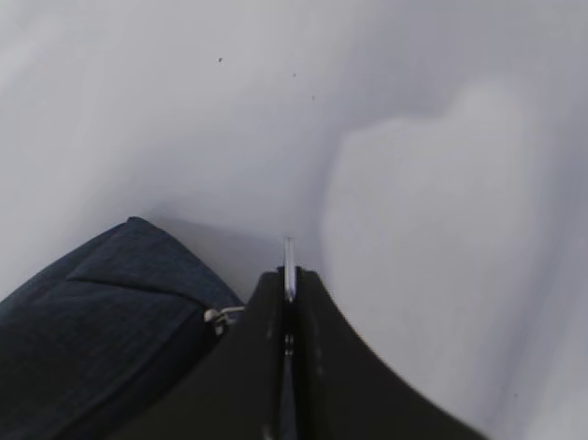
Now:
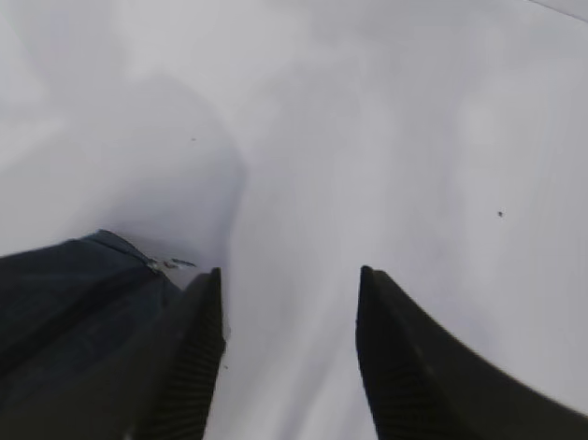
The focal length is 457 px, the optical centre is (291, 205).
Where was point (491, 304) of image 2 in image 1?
out of view
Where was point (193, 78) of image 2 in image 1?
out of view
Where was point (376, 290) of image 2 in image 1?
on the gripper
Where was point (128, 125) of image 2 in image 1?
[138, 64]
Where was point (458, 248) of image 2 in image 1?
out of view
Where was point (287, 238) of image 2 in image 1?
[420, 230]
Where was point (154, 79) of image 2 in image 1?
out of view
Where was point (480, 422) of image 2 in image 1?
on the gripper
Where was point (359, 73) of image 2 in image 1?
out of view
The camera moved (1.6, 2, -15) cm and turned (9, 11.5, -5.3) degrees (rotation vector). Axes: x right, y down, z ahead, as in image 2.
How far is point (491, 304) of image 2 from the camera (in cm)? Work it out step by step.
In image 1: out of view, so can't triangulate
Depth by eye ~ 34.7 cm
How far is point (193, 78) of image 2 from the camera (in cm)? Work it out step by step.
In image 1: out of view, so can't triangulate
Depth by eye ~ 36.7 cm
